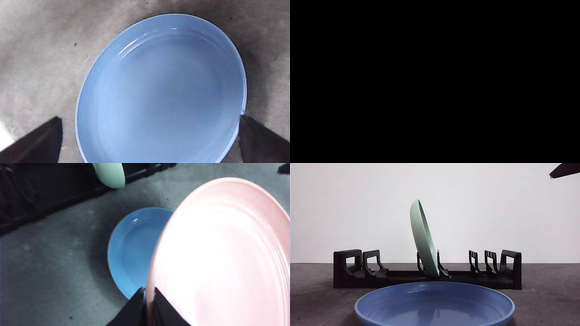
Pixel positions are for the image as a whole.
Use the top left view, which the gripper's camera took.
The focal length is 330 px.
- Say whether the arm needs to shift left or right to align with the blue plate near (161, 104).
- right
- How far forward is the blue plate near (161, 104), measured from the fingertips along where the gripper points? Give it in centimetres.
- 20.7 cm
